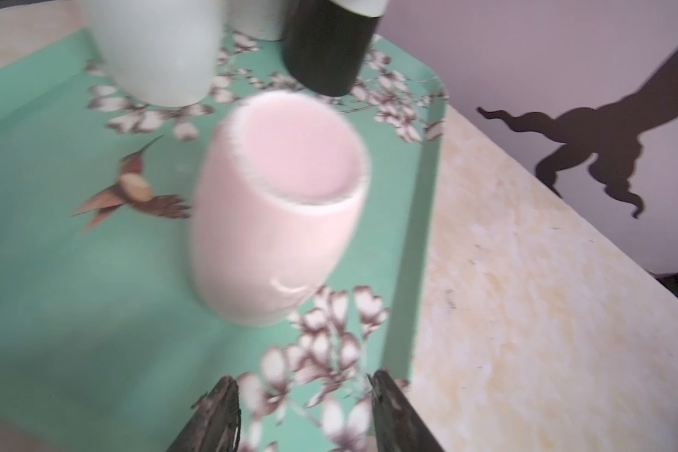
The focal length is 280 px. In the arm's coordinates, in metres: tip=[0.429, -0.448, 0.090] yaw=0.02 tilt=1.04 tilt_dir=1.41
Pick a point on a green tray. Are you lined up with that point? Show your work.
Green tray: at (57, 324)
Going straight down, the gripper lands at: (262, 402)
Gap right in the picture ≈ -0.105 m
Gap up in the picture ≈ 0.031 m
Picture right, in the arm's axes = (cos(yaw), sin(yaw)) = (cos(0.02), sin(0.02)) = (1.000, 0.020)
Picture up, in the arm's axes = (-sin(yaw), cos(yaw)) = (-0.020, 1.000)
Move = gap right × picture right + gap up × picture up = -0.105 × (1.000, 0.020) + 0.031 × (-0.020, 1.000) = (-0.106, 0.029) m
Goal = tip + move = (0.429, -0.448) + (-0.106, 0.029) = (0.323, -0.419) m
Length of the move = √((-0.106)² + 0.029²) = 0.110 m
Lined up (within 0.02 m)? 0.110 ≥ 0.02, so no
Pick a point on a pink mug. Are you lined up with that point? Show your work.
Pink mug: at (282, 189)
Going straight down, the gripper lands at: (262, 402)
Gap right in the picture ≈ -0.016 m (measured parallel to the ground, though from here the point appears right of the landing spot)
Gap up in the picture ≈ 0.054 m
Picture right, in the arm's axes = (cos(yaw), sin(yaw)) = (cos(0.02), sin(0.02)) = (1.000, 0.020)
Picture up, in the arm's axes = (-sin(yaw), cos(yaw)) = (-0.020, 1.000)
Move = gap right × picture right + gap up × picture up = -0.016 × (1.000, 0.020) + 0.054 × (-0.020, 1.000) = (-0.017, 0.054) m
Goal = tip + move = (0.429, -0.448) + (-0.017, 0.054) = (0.412, -0.394) m
Length of the move = √((-0.017)² + 0.054²) = 0.057 m
Lined up (within 0.02 m)? 0.057 ≥ 0.02, so no
